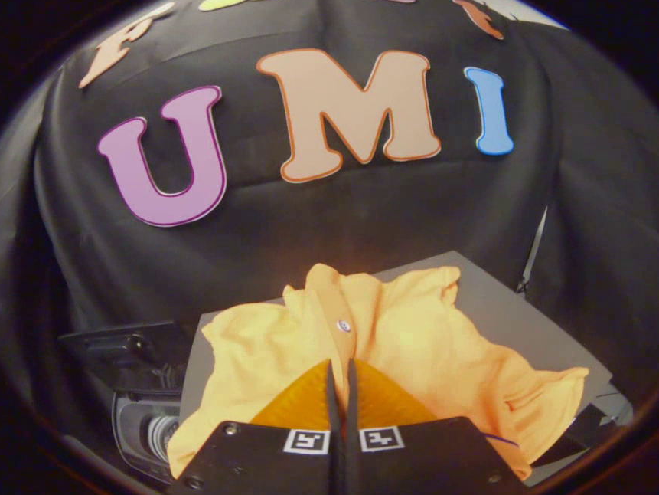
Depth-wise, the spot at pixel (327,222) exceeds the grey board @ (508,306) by 29.4 centimeters.
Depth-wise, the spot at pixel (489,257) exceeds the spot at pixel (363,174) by 17.5 centimeters.
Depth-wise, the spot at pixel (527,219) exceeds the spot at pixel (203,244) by 10.3 centimeters.
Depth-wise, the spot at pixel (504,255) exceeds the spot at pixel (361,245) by 9.6 centimeters.
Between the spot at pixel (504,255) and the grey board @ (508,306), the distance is 55.6 centimeters.
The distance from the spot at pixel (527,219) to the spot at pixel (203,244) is 87.9 centimeters.
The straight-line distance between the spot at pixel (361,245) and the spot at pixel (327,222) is 10.0 centimeters.
